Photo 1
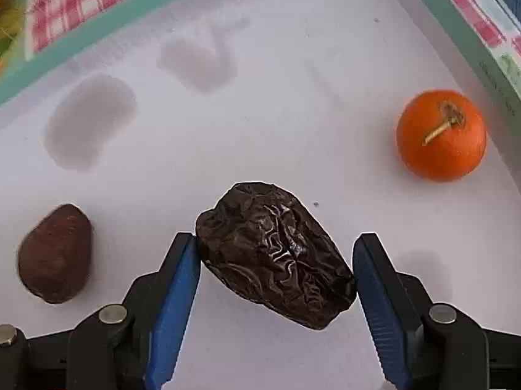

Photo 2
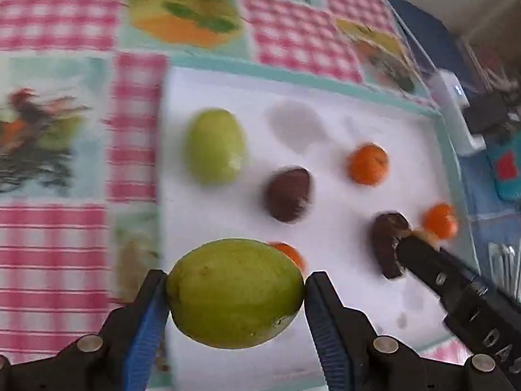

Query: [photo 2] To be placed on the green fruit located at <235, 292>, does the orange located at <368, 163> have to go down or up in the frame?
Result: down
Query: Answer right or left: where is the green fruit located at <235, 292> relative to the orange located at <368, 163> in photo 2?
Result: left
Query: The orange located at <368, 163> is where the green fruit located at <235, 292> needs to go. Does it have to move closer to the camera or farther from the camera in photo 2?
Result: farther
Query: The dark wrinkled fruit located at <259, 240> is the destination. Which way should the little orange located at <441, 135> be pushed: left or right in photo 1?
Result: left
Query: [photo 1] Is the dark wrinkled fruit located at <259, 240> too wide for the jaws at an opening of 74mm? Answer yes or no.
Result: no
